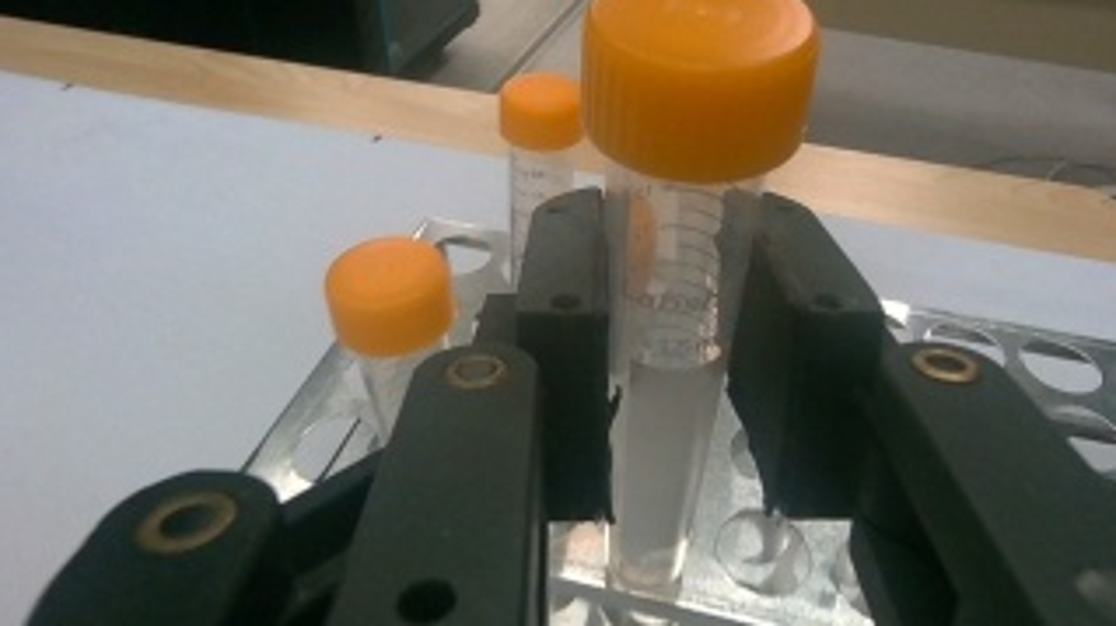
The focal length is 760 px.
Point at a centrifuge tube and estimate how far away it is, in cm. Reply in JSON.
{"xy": [537, 96], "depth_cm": 17.9}
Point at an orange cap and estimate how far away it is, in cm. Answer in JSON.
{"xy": [386, 285], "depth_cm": 12.6}
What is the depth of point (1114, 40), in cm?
126.3
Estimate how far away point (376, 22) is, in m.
1.574
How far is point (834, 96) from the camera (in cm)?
192.7
